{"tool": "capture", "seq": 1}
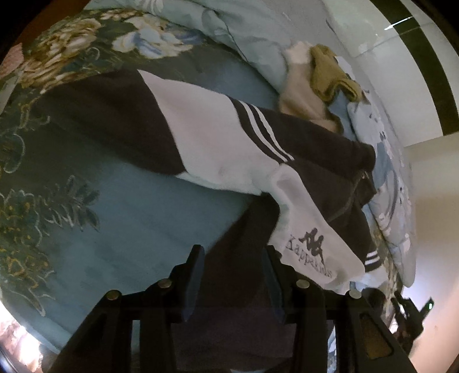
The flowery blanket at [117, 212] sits 0.180 m from the camera.
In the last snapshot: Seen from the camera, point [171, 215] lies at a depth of 0.208 m.
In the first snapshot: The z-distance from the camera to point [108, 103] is 0.173 m.
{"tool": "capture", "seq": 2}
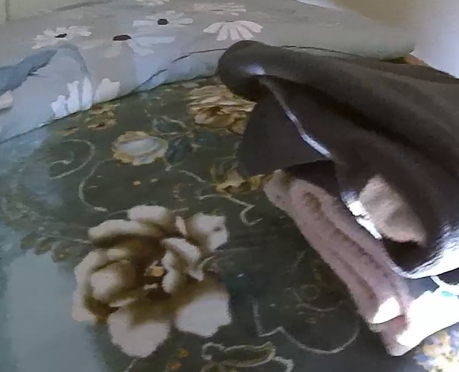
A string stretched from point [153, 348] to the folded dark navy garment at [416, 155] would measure 0.224 m.
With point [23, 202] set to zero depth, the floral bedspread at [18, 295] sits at -0.097 m.
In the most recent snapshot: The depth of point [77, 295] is 0.274 m.
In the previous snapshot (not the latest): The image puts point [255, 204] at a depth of 0.241 m.
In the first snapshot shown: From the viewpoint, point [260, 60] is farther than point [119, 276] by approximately 0.118 m.
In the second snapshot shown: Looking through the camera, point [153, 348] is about 0.238 m away.
